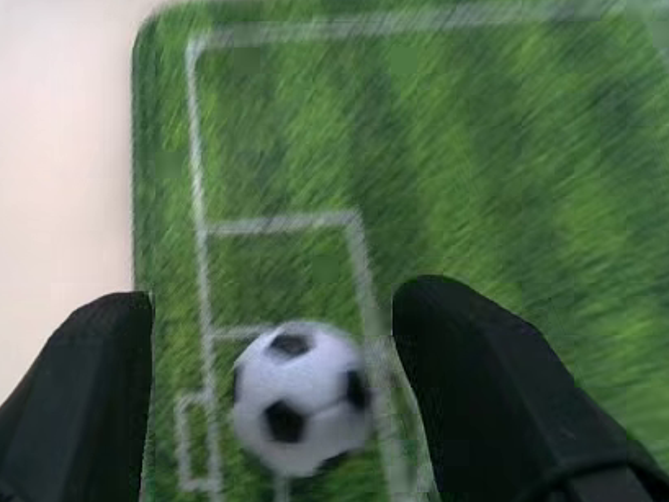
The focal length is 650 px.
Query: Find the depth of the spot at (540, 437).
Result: The spot at (540, 437) has a depth from the camera of 2.5 in.
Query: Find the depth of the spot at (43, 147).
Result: The spot at (43, 147) has a depth from the camera of 5.4 in.
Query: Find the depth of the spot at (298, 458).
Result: The spot at (298, 458) has a depth from the camera of 4.0 in.
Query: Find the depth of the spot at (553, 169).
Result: The spot at (553, 169) has a depth from the camera of 5.6 in.
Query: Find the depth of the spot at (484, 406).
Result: The spot at (484, 406) has a depth from the camera of 2.8 in.
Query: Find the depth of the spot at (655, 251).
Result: The spot at (655, 251) has a depth from the camera of 5.3 in.
